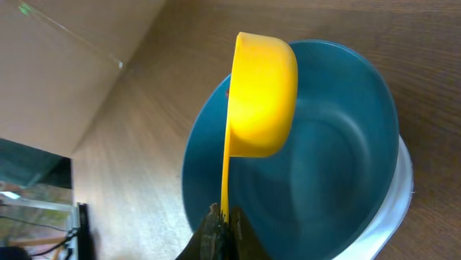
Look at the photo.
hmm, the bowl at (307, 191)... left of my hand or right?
Right

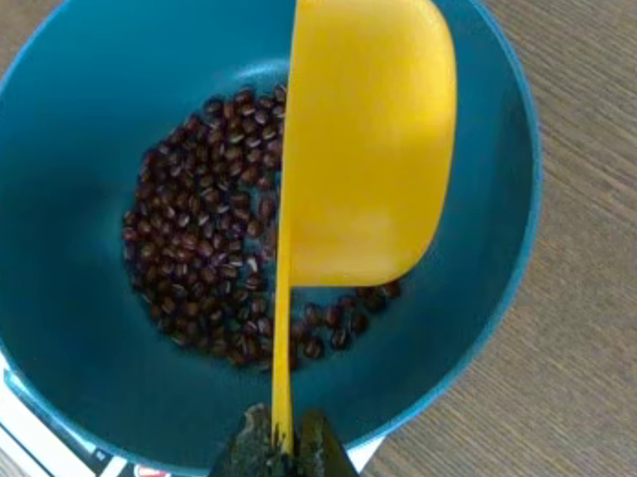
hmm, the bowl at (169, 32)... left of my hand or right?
Left

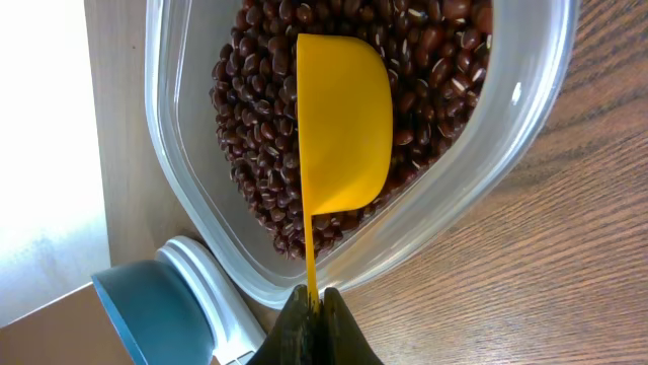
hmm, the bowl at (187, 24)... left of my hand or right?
Left

